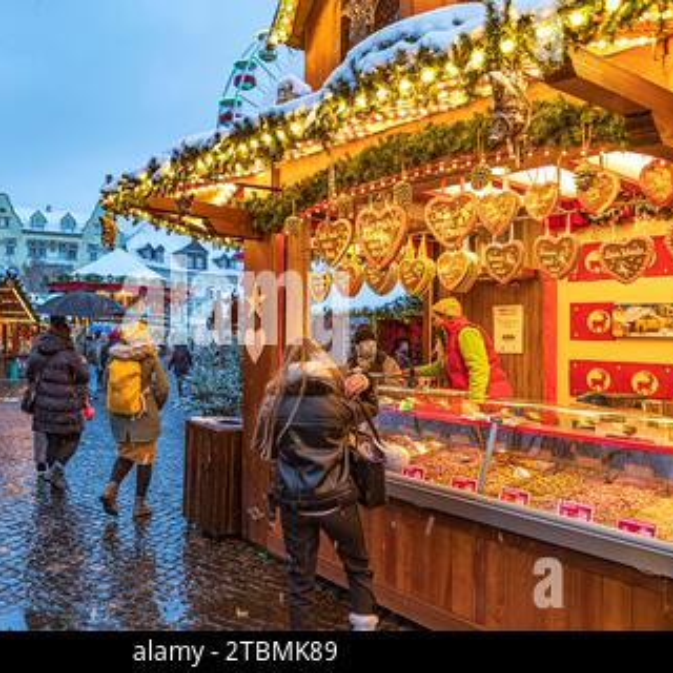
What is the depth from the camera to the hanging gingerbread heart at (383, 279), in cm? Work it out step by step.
Opposite edges: (365, 281), (397, 281)
Physical span parallel to the image plane ≈ 30.1 cm
Span in the image = 397 − 365 = 32 px
Focal length ≈ 760 px
Distance from the camera = focal length × physical span / span in the image = 760 × 30.1 / 32 = 714.9 cm
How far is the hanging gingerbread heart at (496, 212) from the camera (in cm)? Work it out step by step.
Opposite edges: (499, 191), (498, 235)
Physical span parallel to the image plane ≈ 29.7 cm
Span in the image = √((499 − 498)² + (235 − 191)²) = 44 px
Distance from the camera = focal length × physical span / span in the image = 760 × 29.7 / 44 = 513.0 cm
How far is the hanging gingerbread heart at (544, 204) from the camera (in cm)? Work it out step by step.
Opposite edges: (542, 182), (542, 221)
Physical span parallel to the image plane ≈ 25.5 cm
Span in the image = 221 − 182 = 39 px
Distance from the camera = focal length × physical span / span in the image = 760 × 25.5 / 39 = 496.9 cm
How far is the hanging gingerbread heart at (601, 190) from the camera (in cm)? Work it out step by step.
Opposite edges: (598, 166), (598, 216)
Physical span parallel to the image plane ≈ 31.1 cm
Span in the image = 216 − 166 = 50 px
Distance from the camera = focal length × physical span / span in the image = 760 × 31.1 / 50 = 472.7 cm
